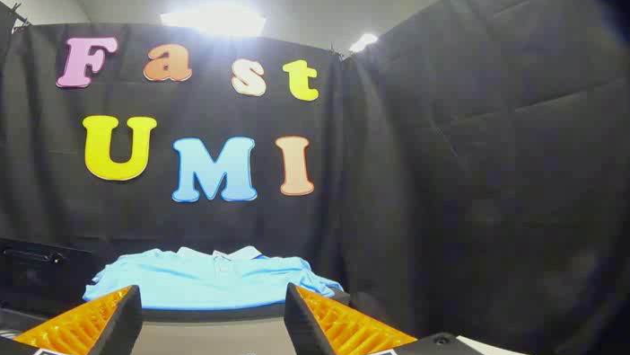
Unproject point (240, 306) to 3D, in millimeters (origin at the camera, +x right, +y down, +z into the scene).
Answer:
(-92, 207, 363)

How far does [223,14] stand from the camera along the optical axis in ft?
8.683

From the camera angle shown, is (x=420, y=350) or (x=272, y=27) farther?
(x=272, y=27)

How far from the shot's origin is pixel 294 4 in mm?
2600

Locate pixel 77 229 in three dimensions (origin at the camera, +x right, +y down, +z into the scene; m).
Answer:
(-0.908, 0.249, 0.860)

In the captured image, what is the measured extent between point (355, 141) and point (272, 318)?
103.7 centimetres

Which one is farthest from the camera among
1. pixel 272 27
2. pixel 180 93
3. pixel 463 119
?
pixel 272 27

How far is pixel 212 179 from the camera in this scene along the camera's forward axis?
1.162 m

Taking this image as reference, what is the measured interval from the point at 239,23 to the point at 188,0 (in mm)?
640

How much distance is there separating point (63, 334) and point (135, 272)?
426mm

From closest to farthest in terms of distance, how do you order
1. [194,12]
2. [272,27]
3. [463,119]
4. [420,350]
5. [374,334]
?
1. [420,350]
2. [374,334]
3. [463,119]
4. [194,12]
5. [272,27]

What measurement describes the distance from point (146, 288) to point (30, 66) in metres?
1.333

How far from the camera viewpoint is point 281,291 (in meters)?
0.418

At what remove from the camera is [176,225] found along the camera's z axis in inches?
42.40

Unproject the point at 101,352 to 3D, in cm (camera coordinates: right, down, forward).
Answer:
(-6.6, 7.3, 6.4)

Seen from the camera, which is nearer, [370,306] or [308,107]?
[370,306]

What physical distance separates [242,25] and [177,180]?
2.534 m

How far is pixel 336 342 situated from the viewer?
0.097 meters

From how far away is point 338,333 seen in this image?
0.104 metres

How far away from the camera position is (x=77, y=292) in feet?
1.471

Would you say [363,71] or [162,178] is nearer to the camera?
[162,178]

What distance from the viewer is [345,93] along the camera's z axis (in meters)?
1.450

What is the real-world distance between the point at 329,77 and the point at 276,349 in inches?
58.04
